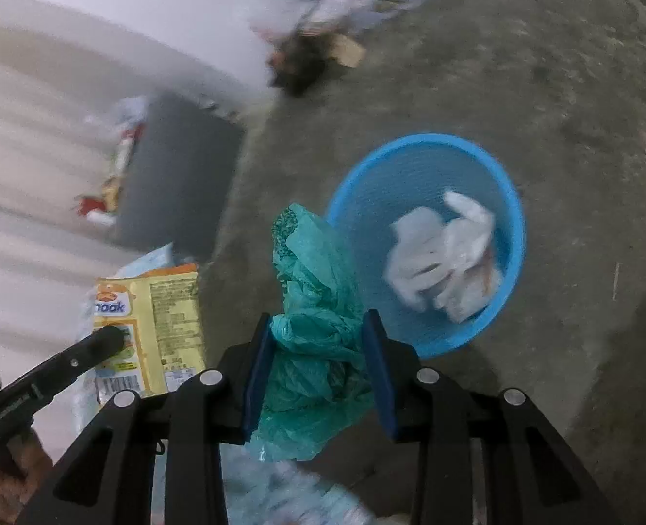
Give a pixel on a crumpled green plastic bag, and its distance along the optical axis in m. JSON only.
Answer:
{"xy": [315, 296], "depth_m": 0.125}

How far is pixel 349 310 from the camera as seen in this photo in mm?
128

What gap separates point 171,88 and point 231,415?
1385 mm

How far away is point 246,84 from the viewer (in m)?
0.948

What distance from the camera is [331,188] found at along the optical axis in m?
0.718

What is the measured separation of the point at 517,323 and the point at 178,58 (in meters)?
1.217

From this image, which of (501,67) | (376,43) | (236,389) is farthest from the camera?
(376,43)

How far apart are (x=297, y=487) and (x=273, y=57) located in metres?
1.139

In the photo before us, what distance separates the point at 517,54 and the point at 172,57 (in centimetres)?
105.2

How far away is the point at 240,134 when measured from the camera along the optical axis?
1.086 meters

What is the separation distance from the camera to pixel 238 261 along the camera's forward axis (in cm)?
94.6

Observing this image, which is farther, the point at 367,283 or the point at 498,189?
the point at 367,283

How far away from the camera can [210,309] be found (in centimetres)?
102.2

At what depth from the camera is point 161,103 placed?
0.830 metres

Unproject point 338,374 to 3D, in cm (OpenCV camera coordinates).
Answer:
(0.6, 4.6, 11.6)

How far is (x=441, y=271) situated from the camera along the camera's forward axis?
367 mm

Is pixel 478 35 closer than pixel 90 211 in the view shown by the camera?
Yes

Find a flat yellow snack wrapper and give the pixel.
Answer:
[154,317]

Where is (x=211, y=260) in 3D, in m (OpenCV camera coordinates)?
(-0.423, -0.004, 1.087)
